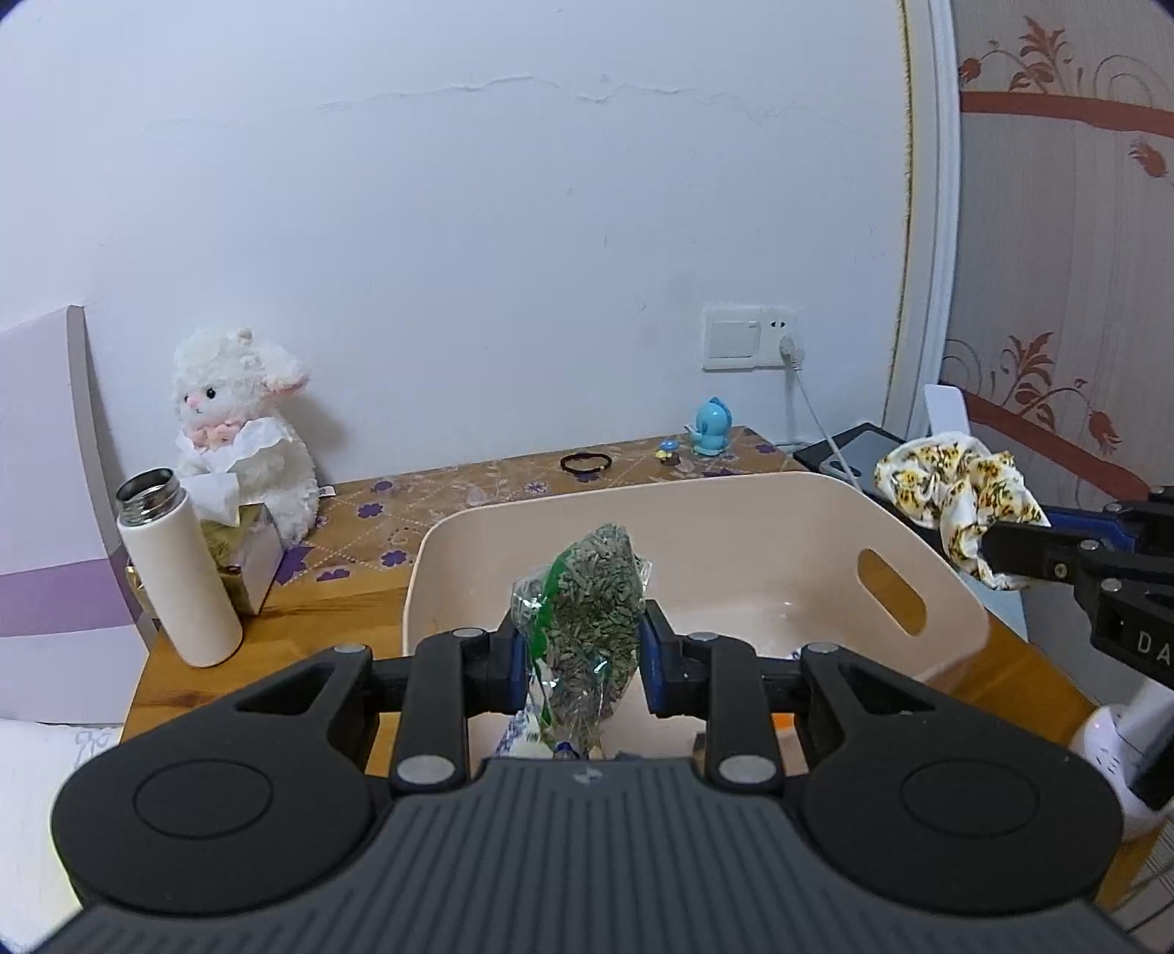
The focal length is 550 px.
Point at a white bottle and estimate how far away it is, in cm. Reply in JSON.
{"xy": [180, 580], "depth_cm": 32.1}
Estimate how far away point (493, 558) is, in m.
0.36
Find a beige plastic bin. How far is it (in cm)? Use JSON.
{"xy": [734, 514], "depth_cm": 39.3}
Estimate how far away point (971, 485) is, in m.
0.17
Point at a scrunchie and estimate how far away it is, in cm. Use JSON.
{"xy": [954, 492], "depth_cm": 17.1}
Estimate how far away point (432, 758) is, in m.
0.06
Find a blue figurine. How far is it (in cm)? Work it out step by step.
Pixel: (710, 426)
Edges: (705, 457), (717, 398)
Apparent span = sqrt((717 - 705)^2 + (457 - 398)^2) = 60 px
Physical span: about 7.9 cm
Depth = focal length * physical span / apparent span = 550 * 7.9 / 60 = 72.4 cm
